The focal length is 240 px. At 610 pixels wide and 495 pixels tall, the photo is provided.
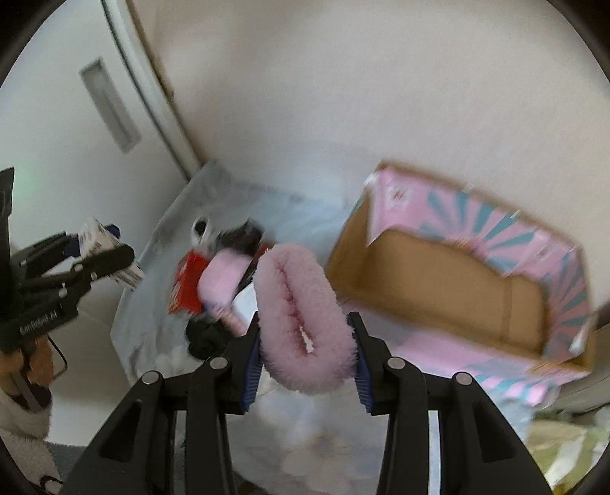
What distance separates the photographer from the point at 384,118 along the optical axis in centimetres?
21.3

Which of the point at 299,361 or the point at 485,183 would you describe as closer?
the point at 299,361

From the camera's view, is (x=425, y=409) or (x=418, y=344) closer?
(x=425, y=409)

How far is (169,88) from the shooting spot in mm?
287

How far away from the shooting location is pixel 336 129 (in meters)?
0.258

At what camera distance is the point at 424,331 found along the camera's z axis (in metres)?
0.154

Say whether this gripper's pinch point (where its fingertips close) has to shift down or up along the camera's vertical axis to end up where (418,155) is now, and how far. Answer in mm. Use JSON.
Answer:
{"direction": "up", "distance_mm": 149}

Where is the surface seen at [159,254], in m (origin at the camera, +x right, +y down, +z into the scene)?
(-0.275, -0.003, 0.383)

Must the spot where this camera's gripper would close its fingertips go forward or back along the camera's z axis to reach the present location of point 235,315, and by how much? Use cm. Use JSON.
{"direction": "forward", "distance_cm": 12.7}

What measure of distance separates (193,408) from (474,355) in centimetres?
19.8

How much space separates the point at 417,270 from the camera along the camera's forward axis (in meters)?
0.266

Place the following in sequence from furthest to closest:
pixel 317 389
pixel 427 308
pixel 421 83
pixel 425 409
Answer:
pixel 427 308 → pixel 421 83 → pixel 317 389 → pixel 425 409

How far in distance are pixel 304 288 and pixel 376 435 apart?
19.9cm

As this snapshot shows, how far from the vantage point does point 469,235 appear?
9.34 inches

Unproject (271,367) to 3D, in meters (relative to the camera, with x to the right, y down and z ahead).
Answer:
(-0.014, 0.047, 0.091)

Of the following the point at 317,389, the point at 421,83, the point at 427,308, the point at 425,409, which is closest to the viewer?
the point at 425,409

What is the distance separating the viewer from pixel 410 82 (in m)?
0.161

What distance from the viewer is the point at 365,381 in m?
0.076

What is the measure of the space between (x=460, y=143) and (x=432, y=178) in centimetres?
5.6

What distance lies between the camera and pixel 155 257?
37.9 cm

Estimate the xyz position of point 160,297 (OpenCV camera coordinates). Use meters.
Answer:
(-0.237, 0.068, 0.328)

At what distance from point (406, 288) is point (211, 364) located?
9.46 inches

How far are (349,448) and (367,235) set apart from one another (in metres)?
0.240

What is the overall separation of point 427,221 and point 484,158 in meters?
0.112

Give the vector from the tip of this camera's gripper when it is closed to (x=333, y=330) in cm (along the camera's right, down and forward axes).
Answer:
(1.1, -0.5, -3.3)

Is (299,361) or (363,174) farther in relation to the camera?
(363,174)

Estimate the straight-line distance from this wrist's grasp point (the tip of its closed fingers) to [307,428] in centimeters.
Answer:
16.1
